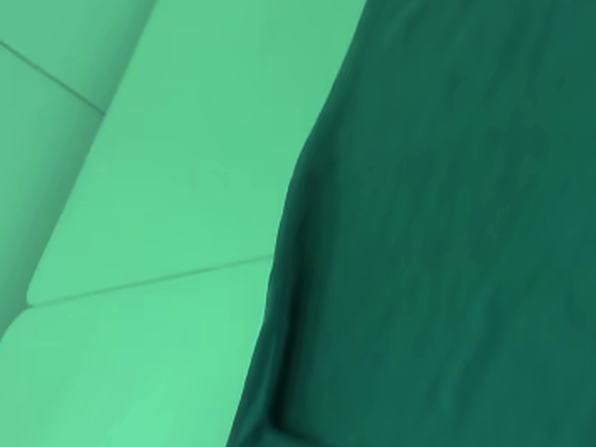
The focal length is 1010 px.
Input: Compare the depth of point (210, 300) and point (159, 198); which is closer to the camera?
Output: point (210, 300)
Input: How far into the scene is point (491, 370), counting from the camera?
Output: 43.7 centimetres
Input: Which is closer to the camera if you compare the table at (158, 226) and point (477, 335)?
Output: point (477, 335)
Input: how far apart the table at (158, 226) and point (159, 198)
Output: 3.2 centimetres
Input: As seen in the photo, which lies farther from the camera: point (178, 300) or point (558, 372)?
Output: point (178, 300)
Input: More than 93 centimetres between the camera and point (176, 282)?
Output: no
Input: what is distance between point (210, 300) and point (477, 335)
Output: 24.0 centimetres
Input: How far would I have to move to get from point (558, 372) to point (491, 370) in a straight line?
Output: 3.6 centimetres
